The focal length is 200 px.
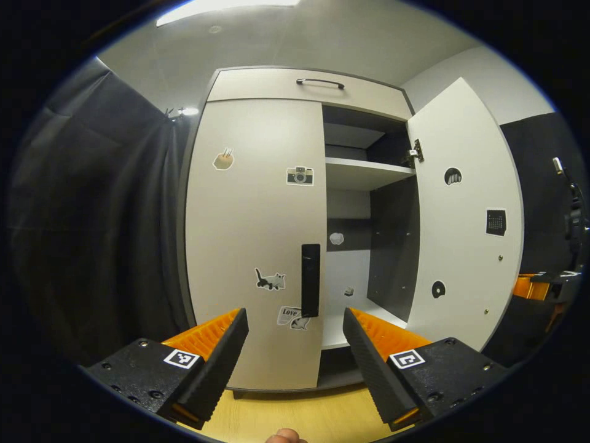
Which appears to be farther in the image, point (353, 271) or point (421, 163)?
point (353, 271)

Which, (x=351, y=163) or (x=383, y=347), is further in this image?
(x=351, y=163)

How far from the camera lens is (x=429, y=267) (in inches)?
13.88

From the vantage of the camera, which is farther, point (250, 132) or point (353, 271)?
point (353, 271)

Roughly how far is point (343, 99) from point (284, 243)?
39.3cm

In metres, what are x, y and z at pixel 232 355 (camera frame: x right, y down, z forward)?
(-0.040, 0.095, 0.092)

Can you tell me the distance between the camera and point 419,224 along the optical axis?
0.41m

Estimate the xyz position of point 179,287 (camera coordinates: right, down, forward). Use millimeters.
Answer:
(-605, 386, 851)

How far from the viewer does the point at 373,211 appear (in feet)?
2.22

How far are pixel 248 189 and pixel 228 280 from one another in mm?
187

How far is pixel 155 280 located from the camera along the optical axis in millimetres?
769

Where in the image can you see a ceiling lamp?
(224, 2)

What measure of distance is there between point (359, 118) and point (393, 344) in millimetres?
528

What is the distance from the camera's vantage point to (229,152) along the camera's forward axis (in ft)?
1.08

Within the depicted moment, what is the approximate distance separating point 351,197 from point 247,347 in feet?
2.05

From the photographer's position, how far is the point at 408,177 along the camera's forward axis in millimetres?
450

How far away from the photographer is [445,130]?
27.6cm

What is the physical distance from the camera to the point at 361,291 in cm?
69.1
